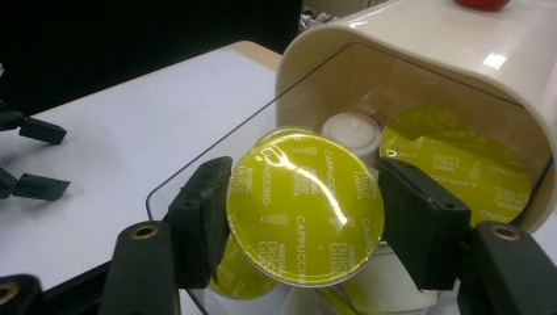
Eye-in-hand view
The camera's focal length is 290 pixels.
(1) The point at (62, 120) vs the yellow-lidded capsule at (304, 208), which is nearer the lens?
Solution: The yellow-lidded capsule at (304, 208).
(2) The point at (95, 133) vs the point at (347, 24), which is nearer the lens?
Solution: The point at (347, 24).
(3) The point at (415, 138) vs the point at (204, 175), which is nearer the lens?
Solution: The point at (204, 175).
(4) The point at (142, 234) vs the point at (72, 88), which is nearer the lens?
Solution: The point at (142, 234).
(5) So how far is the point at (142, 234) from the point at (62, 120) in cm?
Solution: About 41.9 cm.
